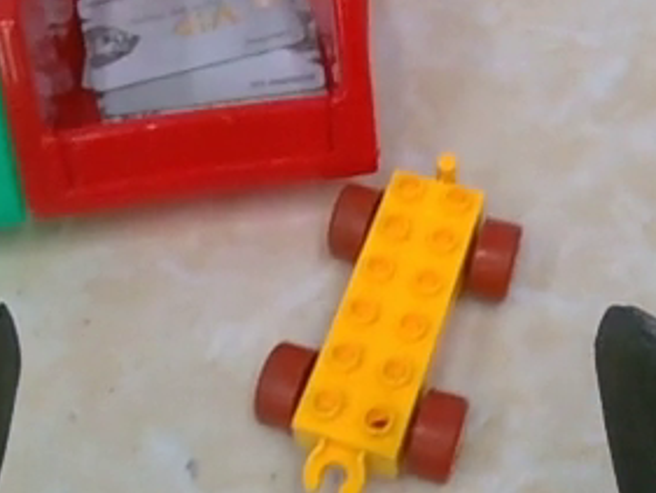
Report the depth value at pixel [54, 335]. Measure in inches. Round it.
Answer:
14
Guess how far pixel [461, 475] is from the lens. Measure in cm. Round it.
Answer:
31
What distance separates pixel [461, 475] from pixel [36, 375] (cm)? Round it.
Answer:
14
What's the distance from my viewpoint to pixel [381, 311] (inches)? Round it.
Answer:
12
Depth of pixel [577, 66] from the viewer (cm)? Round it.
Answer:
40
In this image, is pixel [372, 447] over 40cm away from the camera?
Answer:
no
